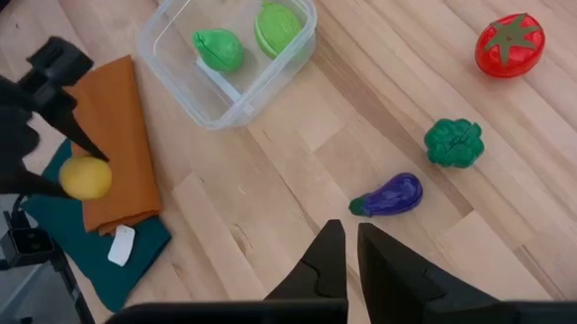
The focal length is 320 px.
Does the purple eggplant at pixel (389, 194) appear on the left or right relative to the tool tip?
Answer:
In this image, the purple eggplant at pixel (389, 194) sits on the gripper's right.
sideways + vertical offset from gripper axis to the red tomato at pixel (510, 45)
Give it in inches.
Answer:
To line the gripper up with the red tomato at pixel (510, 45) in its own frame, it should move 6 in to the right and 3 in up.
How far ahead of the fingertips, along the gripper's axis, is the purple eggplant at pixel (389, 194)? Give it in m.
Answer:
Ignoring sideways offset, the purple eggplant at pixel (389, 194) is ahead of the fingertips along the gripper's pointing direction by 0.19 m.
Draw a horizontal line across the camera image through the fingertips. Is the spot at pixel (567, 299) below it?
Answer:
Yes.
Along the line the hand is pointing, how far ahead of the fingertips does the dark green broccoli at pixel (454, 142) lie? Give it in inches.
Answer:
The forward distance from the fingertips along the approach axis to the dark green broccoli at pixel (454, 142) is 7 in.
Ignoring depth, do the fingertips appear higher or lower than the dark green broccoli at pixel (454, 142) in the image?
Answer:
The fingertips are lower in the image.
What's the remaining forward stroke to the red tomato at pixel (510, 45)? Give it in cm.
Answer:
Counting only the direction the gripper points, the red tomato at pixel (510, 45) is ahead of the jaw tips by 20 cm.
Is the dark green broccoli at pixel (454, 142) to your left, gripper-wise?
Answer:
no
